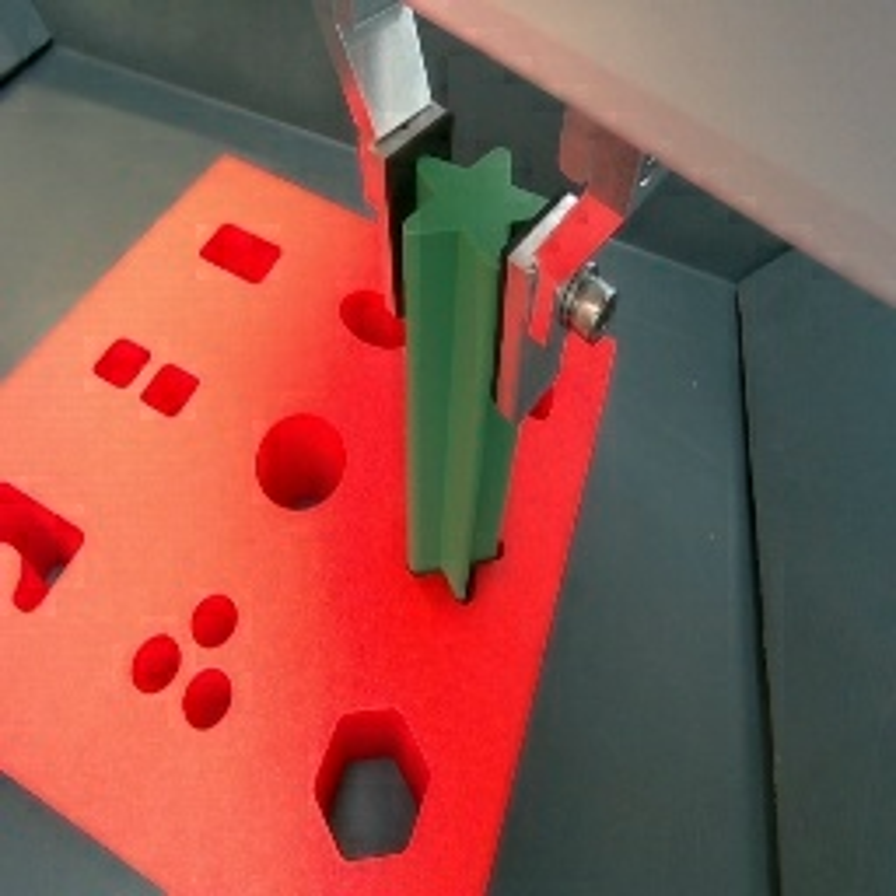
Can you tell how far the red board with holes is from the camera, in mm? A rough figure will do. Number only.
190
